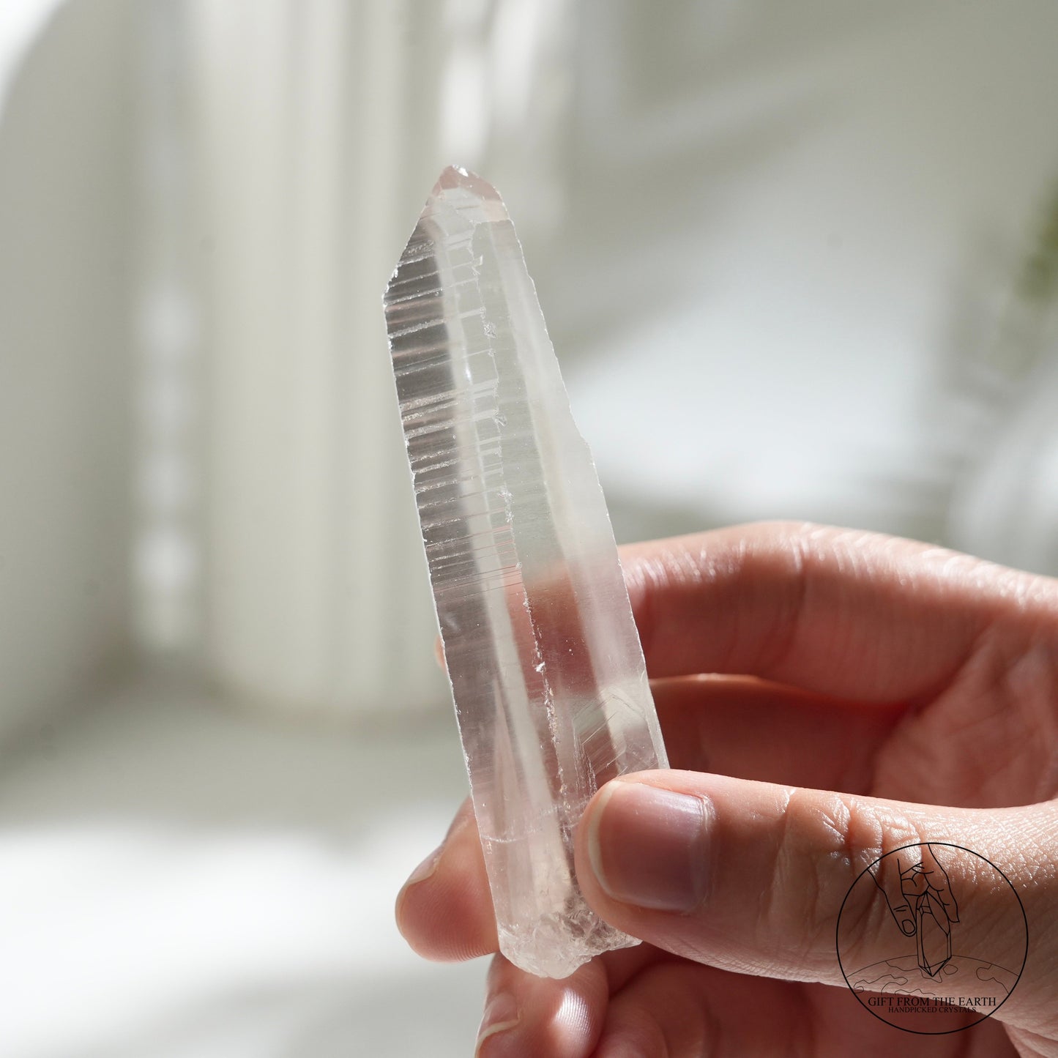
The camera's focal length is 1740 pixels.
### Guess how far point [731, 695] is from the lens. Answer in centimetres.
25.3cm

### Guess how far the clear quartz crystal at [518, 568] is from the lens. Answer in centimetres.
18.5cm

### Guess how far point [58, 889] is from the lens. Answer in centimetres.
26.8cm

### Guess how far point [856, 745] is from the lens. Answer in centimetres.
25.0cm

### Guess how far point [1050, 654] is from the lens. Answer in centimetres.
23.2cm

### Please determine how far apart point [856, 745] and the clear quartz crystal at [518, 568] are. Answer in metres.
0.085m

